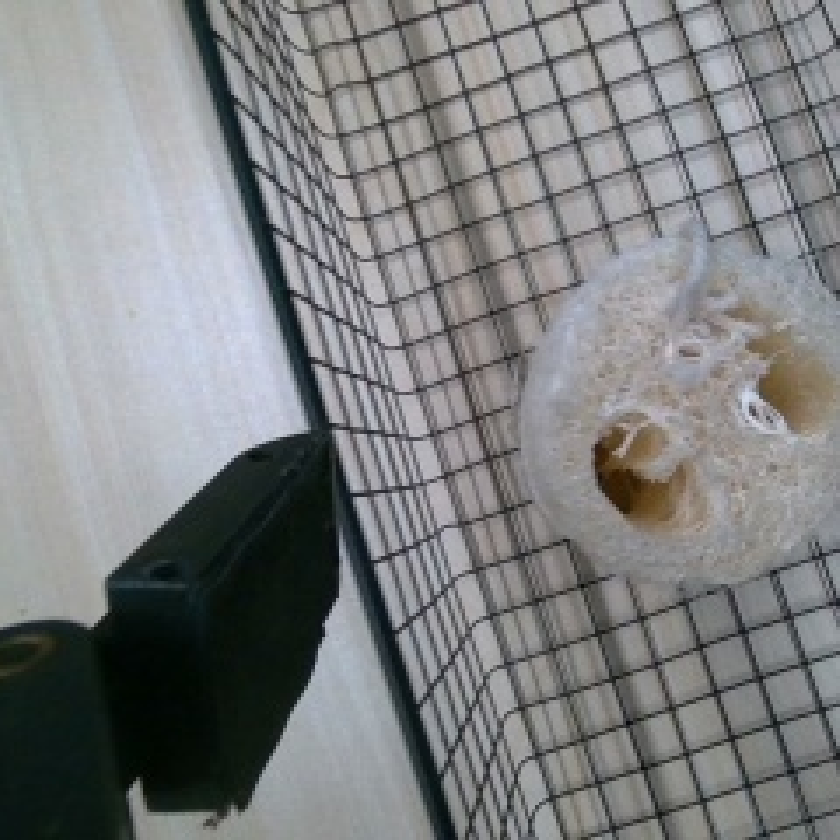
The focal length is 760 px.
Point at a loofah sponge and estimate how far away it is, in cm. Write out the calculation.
Location: (698, 397)
Opposite edges: (568, 537), (821, 284)
Apparent span = √((821 − 568)² + (537 − 284)²) = 358 px
Real span ≈ 6.0 cm
Distance from the camera = focal length × real span ÷ apparent span = 760 × 6.0 ÷ 358 = 12.7 cm
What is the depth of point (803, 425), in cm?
13.3
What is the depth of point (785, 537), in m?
0.134
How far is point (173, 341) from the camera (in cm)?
22.1
